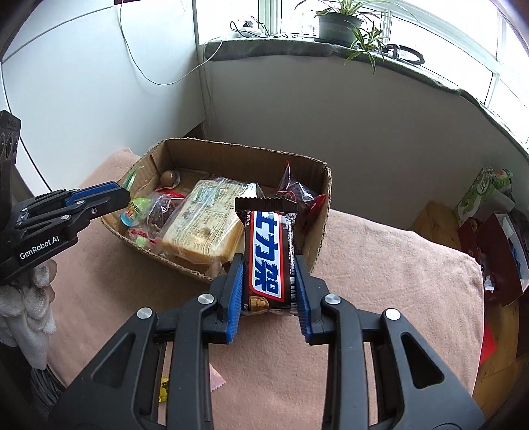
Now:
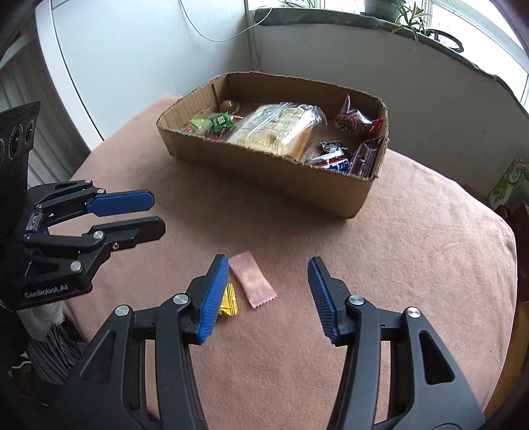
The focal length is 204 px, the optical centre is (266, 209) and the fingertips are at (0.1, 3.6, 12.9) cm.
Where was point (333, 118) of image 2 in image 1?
[273, 194]
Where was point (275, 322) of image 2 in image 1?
[228, 402]
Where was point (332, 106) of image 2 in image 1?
[274, 173]
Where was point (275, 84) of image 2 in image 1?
[213, 152]
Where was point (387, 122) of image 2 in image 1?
[330, 198]
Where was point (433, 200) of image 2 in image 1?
[385, 265]
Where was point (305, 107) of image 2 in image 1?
[242, 185]
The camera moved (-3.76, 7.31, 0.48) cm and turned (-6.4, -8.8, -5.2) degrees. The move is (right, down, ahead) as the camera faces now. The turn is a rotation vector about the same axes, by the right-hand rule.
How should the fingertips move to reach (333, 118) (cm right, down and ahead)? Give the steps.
Same point in image 1: (273, 194)
Lens distortion: too large to triangulate
Estimated depth: about 26.8 cm
Right of the camera: about 10.0 cm
Down from the camera: about -13.5 cm
From the fingertips = (right, down, depth) - fingertips = (10.0, -13.5, 26.8) - (0.1, 3.6, 12.9) = (9.9, -17.1, 13.9) cm
Is that point where the fingertips would close? no
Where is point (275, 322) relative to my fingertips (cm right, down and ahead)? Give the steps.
Same point in image 1: (228, 402)
Lens distortion: too large to triangulate
Estimated depth: about 14.2 cm
Right of the camera: about 0.7 cm
Down from the camera: about 8.8 cm
From the fingertips = (right, down, depth) - fingertips = (0.7, 8.8, 14.2) - (0.1, 3.6, 12.9) = (0.6, 5.2, 1.3) cm
Is that point where the fingertips would close? no
